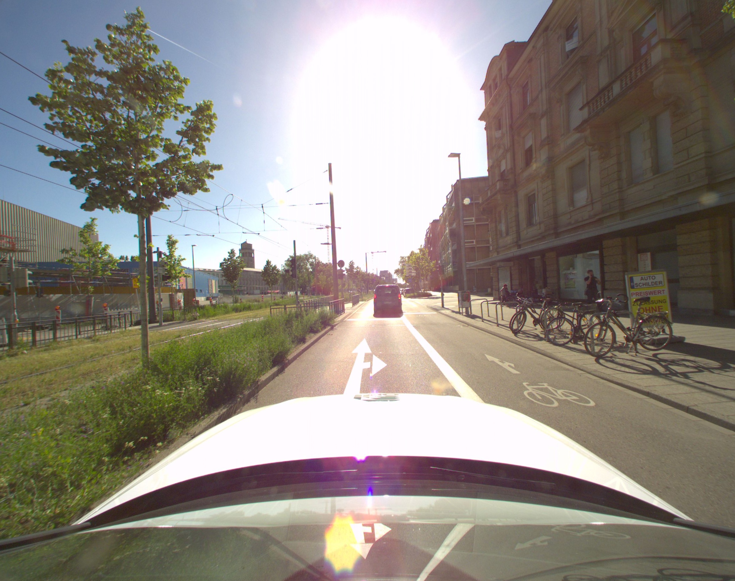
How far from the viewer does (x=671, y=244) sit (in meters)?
10.4

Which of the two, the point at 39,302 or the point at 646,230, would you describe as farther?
the point at 39,302

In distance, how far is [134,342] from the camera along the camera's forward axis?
966 cm

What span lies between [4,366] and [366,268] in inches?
2220

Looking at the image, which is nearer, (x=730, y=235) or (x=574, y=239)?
(x=730, y=235)

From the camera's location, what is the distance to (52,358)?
24.9ft

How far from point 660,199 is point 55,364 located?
1993cm

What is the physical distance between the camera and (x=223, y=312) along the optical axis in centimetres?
2387

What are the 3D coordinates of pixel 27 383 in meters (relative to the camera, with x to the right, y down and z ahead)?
(-6.89, 1.87, 5.50)

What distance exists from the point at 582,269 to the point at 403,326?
34.0 ft

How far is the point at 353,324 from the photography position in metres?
12.1

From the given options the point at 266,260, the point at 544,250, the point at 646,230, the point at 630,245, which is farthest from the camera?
the point at 266,260

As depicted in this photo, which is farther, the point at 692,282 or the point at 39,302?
the point at 39,302

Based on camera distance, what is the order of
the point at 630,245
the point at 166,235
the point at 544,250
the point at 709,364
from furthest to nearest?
the point at 166,235 → the point at 544,250 → the point at 630,245 → the point at 709,364

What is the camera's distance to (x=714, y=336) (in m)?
6.19

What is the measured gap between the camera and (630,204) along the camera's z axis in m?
11.4

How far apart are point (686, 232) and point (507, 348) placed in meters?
8.65

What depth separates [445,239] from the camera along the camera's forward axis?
6032 cm

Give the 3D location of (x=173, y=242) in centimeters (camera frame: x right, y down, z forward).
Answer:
(-2232, -512, 3088)

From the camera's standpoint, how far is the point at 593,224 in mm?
13622

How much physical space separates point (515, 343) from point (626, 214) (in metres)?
9.60

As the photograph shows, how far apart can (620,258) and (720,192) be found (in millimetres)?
3661

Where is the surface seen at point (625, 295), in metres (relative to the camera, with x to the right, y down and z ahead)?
(4.82, 0.12, 5.26)
